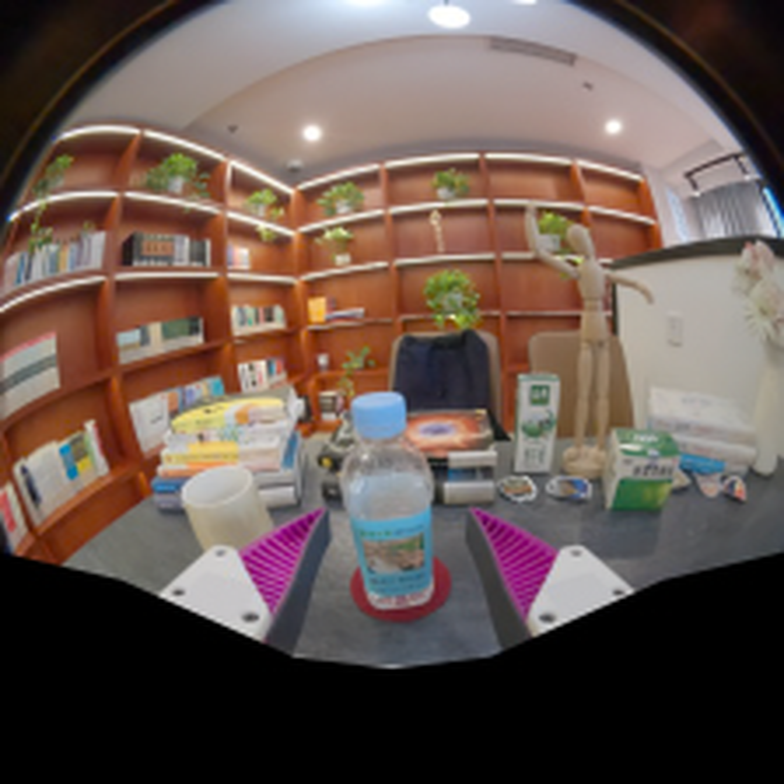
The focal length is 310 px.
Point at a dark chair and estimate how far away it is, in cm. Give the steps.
Location: (446, 369)
Opposite edges: (390, 385), (498, 385)
Apparent span = 498 - 390 = 108 px
True span ≈ 35.6 cm
Distance = focal length × true span / apparent span = 310 × 35.6 / 108 = 102.2 cm
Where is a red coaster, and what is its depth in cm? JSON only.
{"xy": [442, 586], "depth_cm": 21.9}
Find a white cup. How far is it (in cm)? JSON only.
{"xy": [225, 509], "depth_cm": 21.6}
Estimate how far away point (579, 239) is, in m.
0.285
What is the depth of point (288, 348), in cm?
260.6
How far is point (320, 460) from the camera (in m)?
0.401
